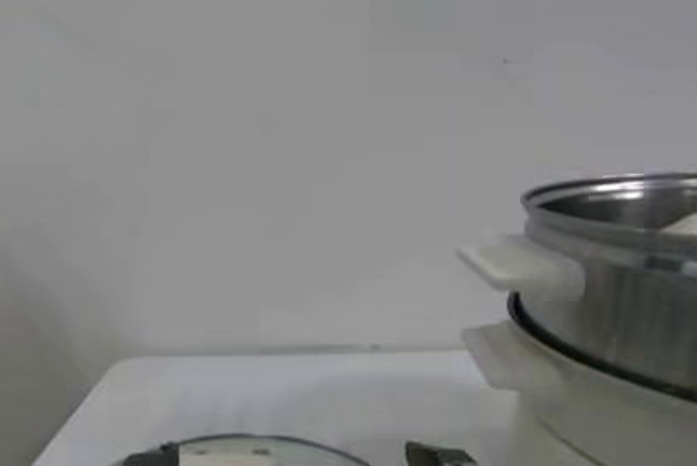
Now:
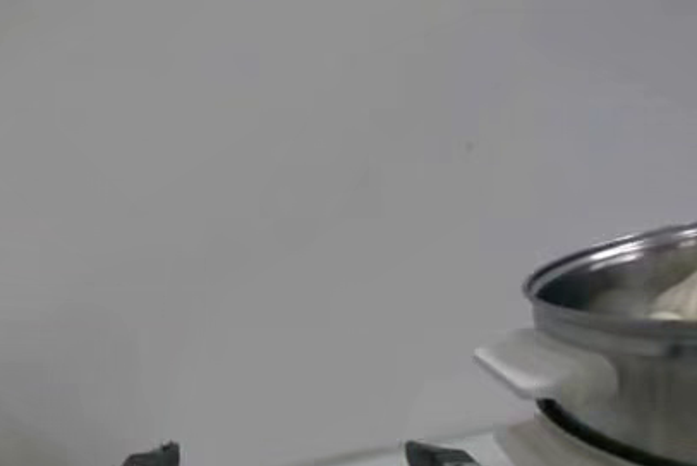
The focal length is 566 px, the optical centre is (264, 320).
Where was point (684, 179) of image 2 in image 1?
out of view
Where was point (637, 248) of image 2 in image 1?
[642, 187]
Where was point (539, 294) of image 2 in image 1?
[537, 205]
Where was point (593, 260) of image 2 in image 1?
[597, 191]
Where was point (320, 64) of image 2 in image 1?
out of view
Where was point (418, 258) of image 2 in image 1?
[430, 168]
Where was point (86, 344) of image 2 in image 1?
[88, 192]
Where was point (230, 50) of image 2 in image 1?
out of view
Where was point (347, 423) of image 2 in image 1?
[327, 317]
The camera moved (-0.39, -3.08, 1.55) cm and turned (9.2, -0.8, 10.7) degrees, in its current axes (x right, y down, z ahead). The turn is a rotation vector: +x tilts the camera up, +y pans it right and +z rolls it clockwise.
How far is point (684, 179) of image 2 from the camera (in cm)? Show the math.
Match in image 1: out of view, so can't triangulate
Estimated depth ≈ 60.2 cm
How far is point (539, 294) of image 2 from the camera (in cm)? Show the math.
Match in image 1: (537, 205)
Lens distortion: small
Corrected for the turn = (537, 205) rotated by (-9.2, 0.8, -10.7) degrees = (522, 248)
Parallax in y = 248 - 294 = -46 px
Pixels from centre = 248 - 320 = -72 px
Depth = (focal length · move down - pixels from centre · move ahead) / parallax = (566 · (-3.08) - (-72) · 1.55) / (-46) = (-1743.28 - (-111.6)) / (-46) = -1631.68 / (-46) = 35.5 cm
